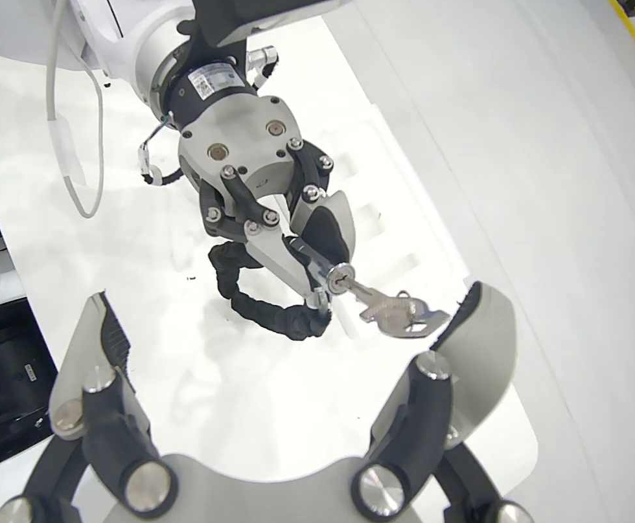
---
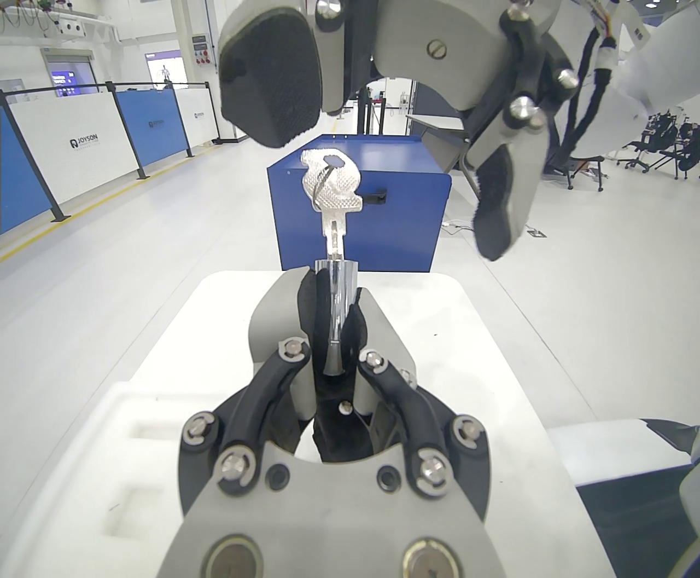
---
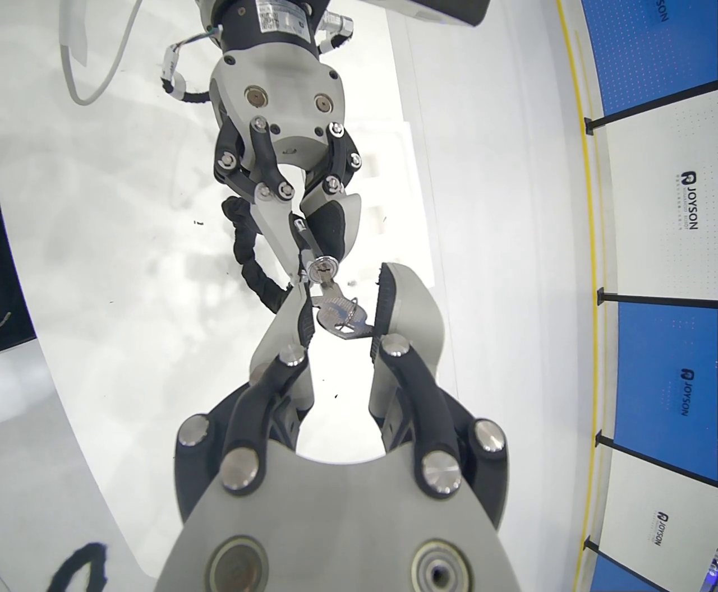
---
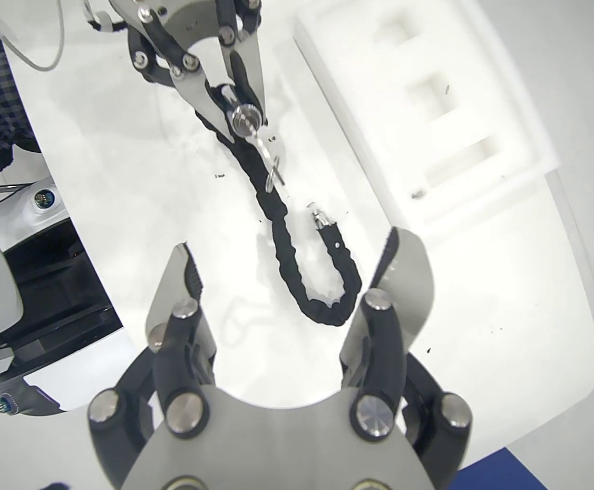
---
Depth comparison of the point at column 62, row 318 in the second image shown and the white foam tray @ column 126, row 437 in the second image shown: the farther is the point at column 62, row 318 in the second image shown.
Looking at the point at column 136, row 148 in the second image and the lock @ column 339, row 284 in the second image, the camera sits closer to the lock @ column 339, row 284 in the second image.
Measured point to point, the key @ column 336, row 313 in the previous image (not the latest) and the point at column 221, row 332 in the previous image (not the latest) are 0.3 m apart.
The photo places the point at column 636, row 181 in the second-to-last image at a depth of 2.1 m.
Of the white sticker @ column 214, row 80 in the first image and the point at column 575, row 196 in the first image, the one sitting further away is the point at column 575, row 196 in the first image.
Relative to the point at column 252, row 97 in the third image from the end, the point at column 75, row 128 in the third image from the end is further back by 2.5 m.
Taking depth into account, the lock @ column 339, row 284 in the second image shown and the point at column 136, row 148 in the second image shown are 4.8 m apart.
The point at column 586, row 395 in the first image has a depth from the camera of 1.3 m.
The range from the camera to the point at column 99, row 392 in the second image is 1.0 m.
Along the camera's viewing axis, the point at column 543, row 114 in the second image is 0.1 m out.
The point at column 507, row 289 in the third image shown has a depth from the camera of 1.7 m.
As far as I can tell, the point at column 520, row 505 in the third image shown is 1.9 m from the camera.
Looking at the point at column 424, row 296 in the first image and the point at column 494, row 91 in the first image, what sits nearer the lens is the point at column 424, row 296 in the first image.
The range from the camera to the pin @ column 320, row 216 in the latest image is 0.3 m.
